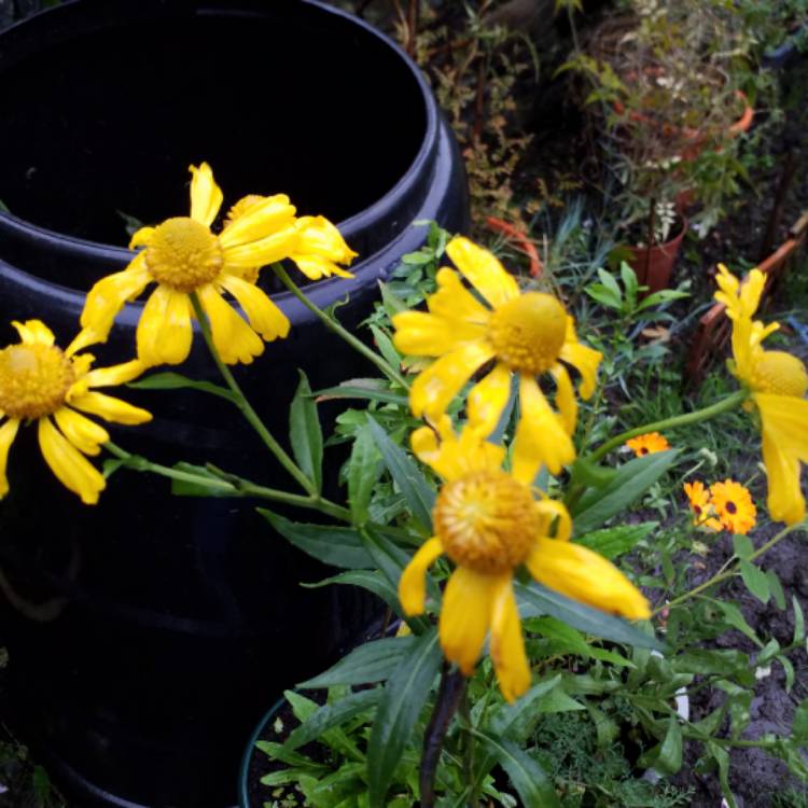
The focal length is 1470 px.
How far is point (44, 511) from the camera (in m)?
0.545
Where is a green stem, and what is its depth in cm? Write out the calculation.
Position in the image: (247, 404)
Edges: (191, 294), (311, 495)
Size in pixels = √((311 - 191)² + (495 - 294)²) = 234 px
Real size ≈ 6.5 cm
Distance from the camera = focal length · real size / size in pixels = 1470 · 6.5 / 234 = 40.8 cm
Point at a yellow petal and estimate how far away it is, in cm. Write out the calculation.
Position in the image: (509, 643)
Edges: (502, 579), (514, 699)
Size in pixels = √((514 - 502)² + (699 - 579)²) = 121 px
Real size ≈ 2.9 cm
Distance from the camera = focal length · real size / size in pixels = 1470 · 2.9 / 121 = 35.2 cm
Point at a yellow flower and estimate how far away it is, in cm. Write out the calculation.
Position in the image: (493, 554)
Edges: (427, 427), (528, 685)
Size in pixels = √((528 - 427)² + (685 - 427)²) = 277 px
Real size ≈ 6.6 cm
Distance from the camera = focal length · real size / size in pixels = 1470 · 6.6 / 277 = 35.0 cm
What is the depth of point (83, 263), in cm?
47.4
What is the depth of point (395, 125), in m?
0.610
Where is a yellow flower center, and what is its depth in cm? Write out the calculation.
Position in the image: (487, 521)
Edges: (437, 498), (534, 544)
Size in pixels = √((534 - 437)² + (544 - 498)²) = 107 px
Real size ≈ 2.6 cm
Distance from the camera = focal length · real size / size in pixels = 1470 · 2.6 / 107 = 35.7 cm
